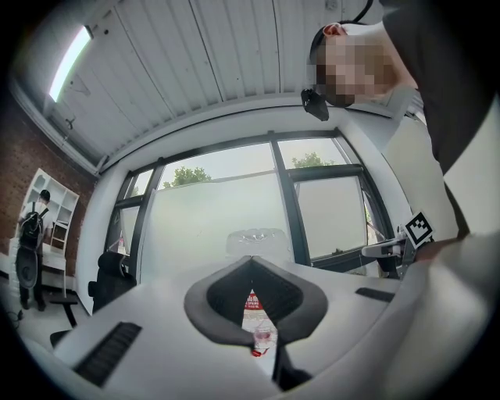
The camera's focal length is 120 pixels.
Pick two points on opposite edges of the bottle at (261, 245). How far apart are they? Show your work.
Actual span ≈ 21.7 cm
Edges: (226, 245), (289, 245)
Apparent span = 289 - 226 = 63 px
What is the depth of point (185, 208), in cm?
115.6
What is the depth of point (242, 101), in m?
1.123
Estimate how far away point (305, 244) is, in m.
0.764
